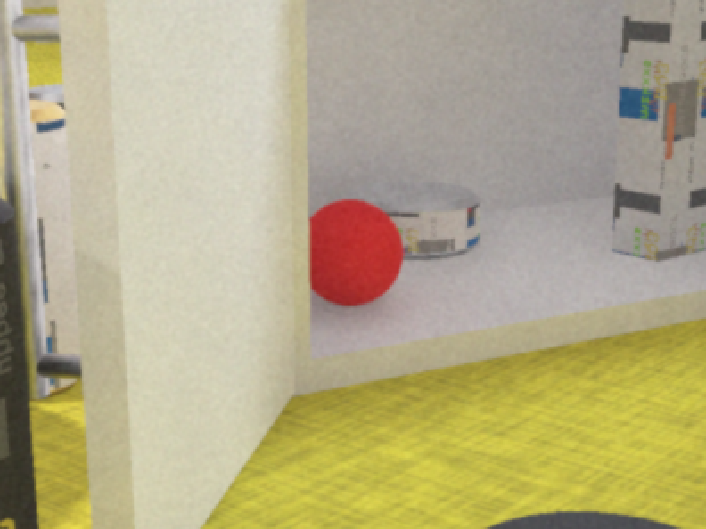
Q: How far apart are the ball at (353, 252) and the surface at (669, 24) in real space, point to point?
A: 243 mm
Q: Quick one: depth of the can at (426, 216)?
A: Estimated at 775 mm.
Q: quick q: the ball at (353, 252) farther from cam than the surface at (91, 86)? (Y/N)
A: Y
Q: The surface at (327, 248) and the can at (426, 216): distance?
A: I get 133 mm.
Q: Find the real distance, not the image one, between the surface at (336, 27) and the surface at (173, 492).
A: approx 473 mm
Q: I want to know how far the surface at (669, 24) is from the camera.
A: 744 mm from the camera.
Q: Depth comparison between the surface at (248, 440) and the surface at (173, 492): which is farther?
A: The surface at (248, 440).
